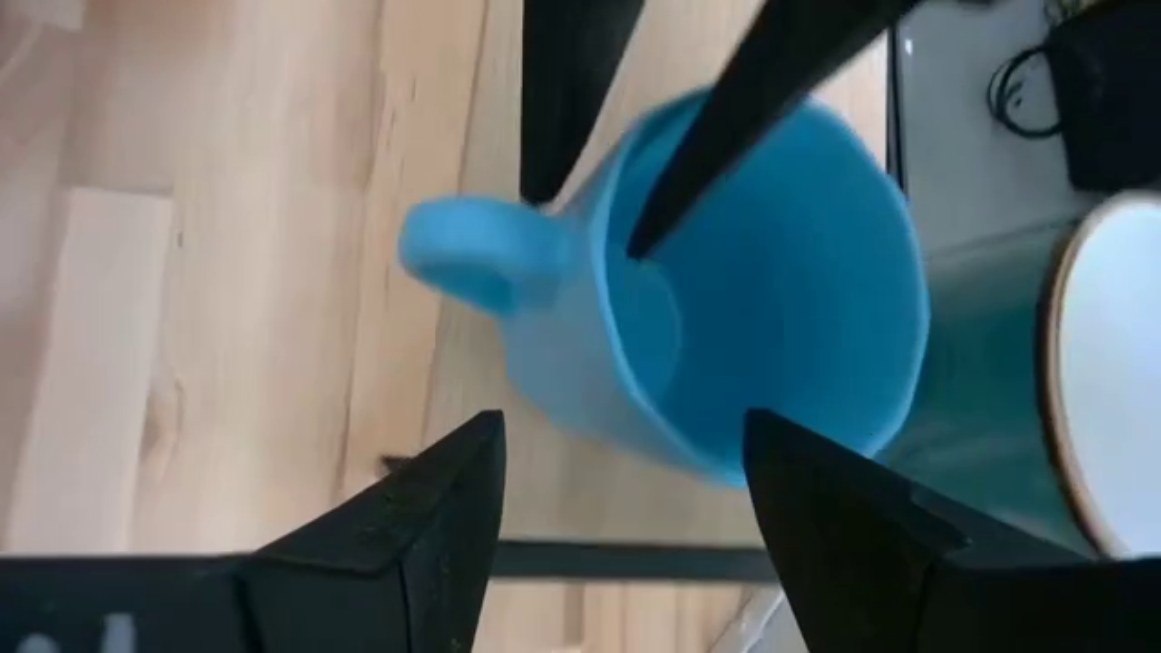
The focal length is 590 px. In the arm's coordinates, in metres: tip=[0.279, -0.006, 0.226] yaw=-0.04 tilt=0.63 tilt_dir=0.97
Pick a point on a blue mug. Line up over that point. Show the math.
Blue mug: pixel (728, 311)
Going straight down, the gripper lands at: (437, 429)
Error right in the image ~ 0.052 m
Error up in the image ~ 0.034 m
Image right, in the arm's axes = (cos(yaw), sin(yaw)) = (cos(-0.04), sin(-0.04)) = (0.999, -0.040)
Image up, in the arm's axes = (-sin(yaw), cos(yaw)) = (0.040, 0.999)
Move = error right * image right + error up * image up = 0.052 * (0.999, -0.040) + 0.034 * (0.040, 0.999) = (0.053, 0.032) m
New position = tip + move = (0.279, -0.006) + (0.053, 0.032) = (0.332, 0.026) m
Distance to move = sqrt(0.053**2 + 0.032**2) = 0.062 m
Lined up to begin with (within 0.02 m)? 0.062 >= 0.02, so no
